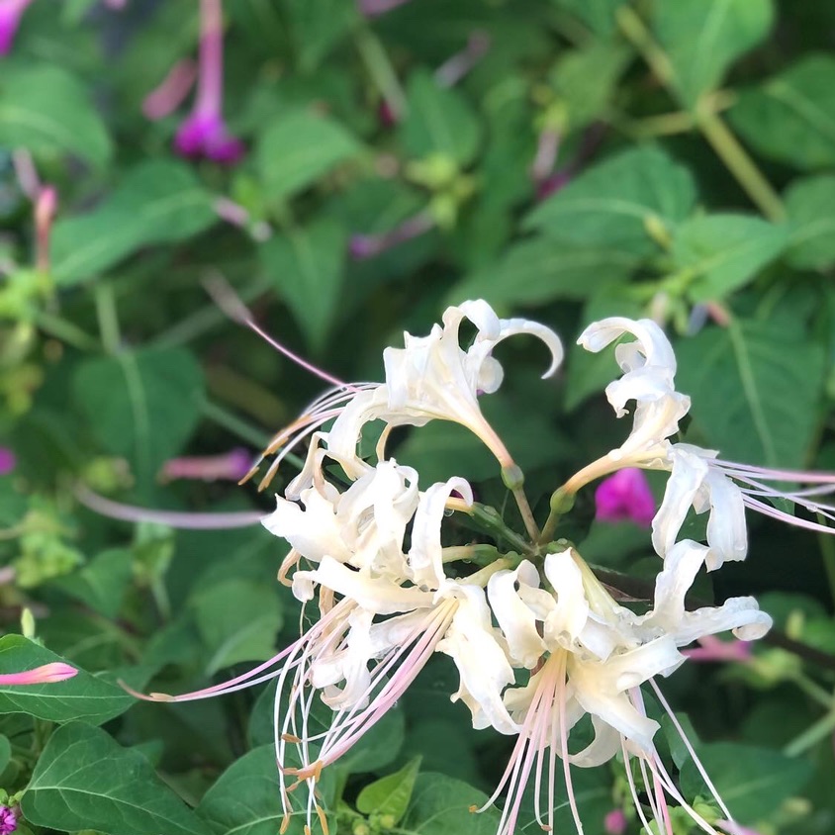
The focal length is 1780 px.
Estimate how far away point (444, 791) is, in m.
0.381
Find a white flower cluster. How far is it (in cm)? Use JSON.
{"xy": [492, 591], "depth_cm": 32.9}
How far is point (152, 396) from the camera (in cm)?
53.0
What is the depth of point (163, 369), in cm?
53.8
